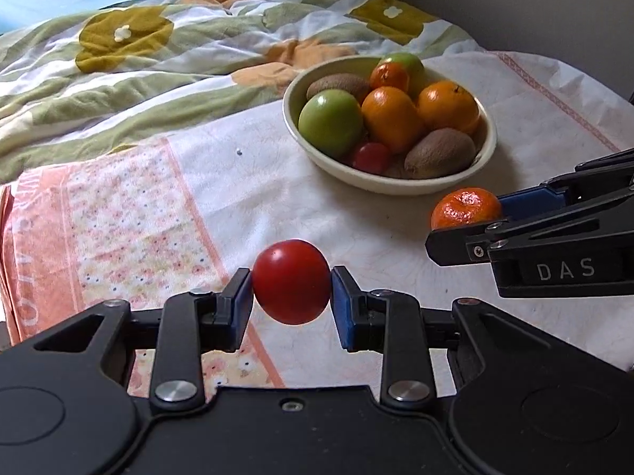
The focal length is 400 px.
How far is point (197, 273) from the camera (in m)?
0.277
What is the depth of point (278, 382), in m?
0.222
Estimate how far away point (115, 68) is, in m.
0.821
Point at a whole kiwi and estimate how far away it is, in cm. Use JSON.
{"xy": [447, 151], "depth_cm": 29.9}
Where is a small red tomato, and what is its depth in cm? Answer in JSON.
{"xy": [291, 275], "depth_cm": 13.9}
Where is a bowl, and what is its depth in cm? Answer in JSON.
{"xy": [358, 65], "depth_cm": 42.2}
